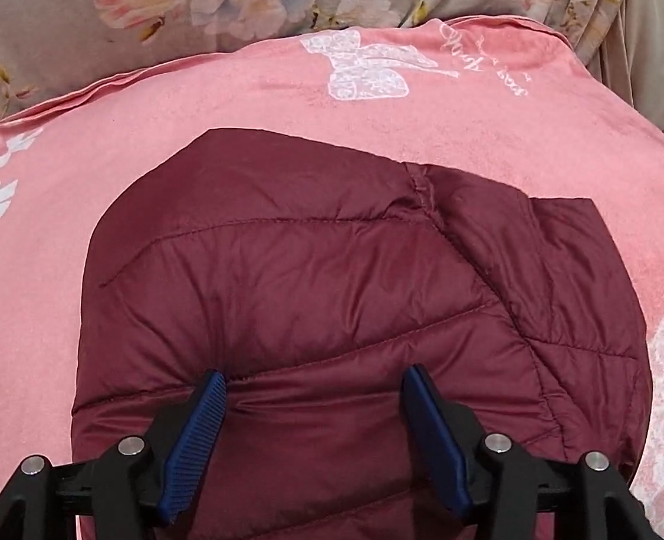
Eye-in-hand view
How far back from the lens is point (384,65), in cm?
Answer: 49.0 cm
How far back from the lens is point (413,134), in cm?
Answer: 36.2 cm
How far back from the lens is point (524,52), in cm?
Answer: 56.7 cm
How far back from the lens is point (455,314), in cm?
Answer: 12.9 cm
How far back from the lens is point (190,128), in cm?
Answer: 39.6 cm
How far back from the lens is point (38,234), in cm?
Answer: 30.3 cm
